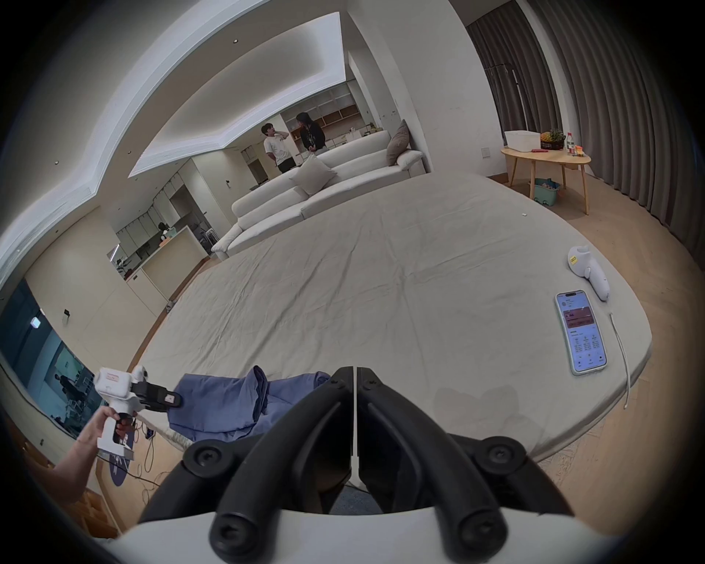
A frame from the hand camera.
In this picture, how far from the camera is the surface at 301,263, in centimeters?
70.6 cm
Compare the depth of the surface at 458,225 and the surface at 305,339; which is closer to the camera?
the surface at 305,339
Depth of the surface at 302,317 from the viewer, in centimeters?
48.4 cm
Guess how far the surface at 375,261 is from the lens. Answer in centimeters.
53.6 cm
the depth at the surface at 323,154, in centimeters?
225.3 cm
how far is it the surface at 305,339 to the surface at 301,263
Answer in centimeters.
34.4 cm
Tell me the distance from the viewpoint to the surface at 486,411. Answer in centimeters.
20.4 cm
